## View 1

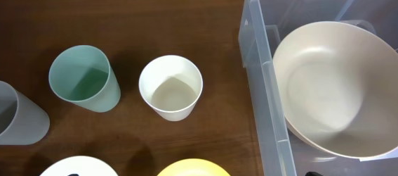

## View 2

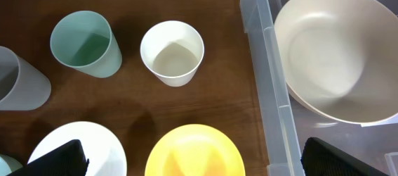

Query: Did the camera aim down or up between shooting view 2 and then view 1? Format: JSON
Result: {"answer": "up"}
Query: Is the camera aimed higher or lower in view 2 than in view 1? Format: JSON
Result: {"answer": "lower"}
